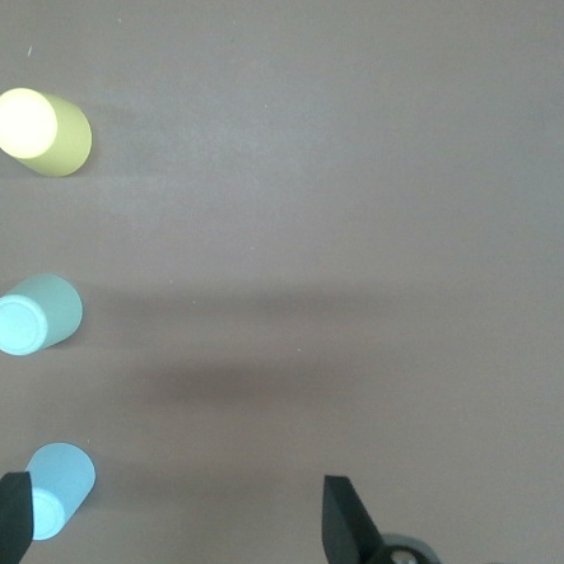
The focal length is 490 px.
**Question:** Alignment to the mint cup at 38,315, two components please: lateral and vertical. Roughly is fine.
**Answer:** 144 mm left; 21 mm up

**Question:** How far ahead of your fingertips is the mint cup at 38,315, counting only the way the gripper faces? Roughly is fine.
**Answer:** 279 mm

